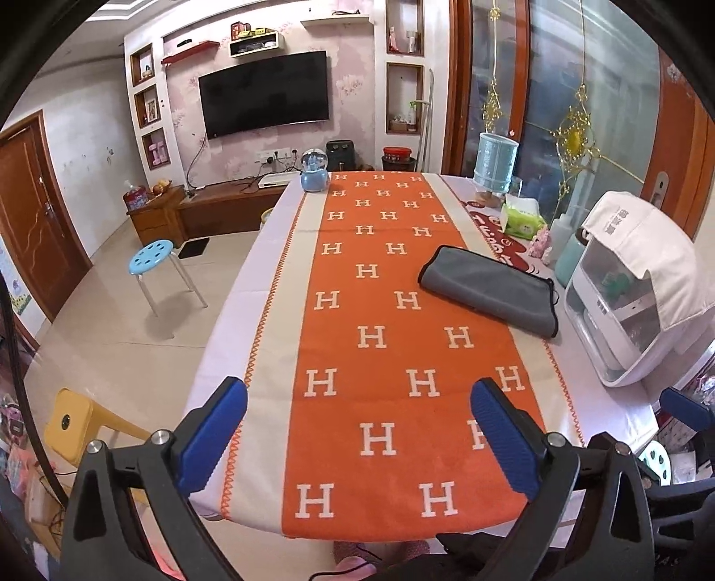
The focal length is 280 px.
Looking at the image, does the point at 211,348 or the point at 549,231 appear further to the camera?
the point at 549,231

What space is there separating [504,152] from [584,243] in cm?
41.1

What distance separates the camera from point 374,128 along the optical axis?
1.946 meters

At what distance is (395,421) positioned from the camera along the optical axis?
344 millimetres

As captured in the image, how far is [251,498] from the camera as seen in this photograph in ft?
0.857

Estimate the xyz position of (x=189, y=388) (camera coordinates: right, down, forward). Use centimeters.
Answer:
(-86.0, 44.0, 118.4)

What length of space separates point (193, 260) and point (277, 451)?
212.1 cm

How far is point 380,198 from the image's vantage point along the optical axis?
855 millimetres

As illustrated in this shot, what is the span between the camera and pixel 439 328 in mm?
461

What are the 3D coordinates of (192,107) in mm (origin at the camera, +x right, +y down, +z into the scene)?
(-1444, -1723, 1645)

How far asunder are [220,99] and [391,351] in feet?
7.995

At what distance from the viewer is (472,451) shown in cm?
30.3

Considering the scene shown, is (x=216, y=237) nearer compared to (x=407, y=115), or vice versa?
(x=407, y=115)

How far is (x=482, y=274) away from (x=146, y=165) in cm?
296.7

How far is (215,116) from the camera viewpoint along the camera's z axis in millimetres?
1718

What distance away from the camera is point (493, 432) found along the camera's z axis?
0.084m

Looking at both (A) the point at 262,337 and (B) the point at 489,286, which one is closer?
(A) the point at 262,337

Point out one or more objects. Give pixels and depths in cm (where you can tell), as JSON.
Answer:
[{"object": "counter", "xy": [277, 250], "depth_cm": 64.3}, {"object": "white appliance", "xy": [626, 304]}]
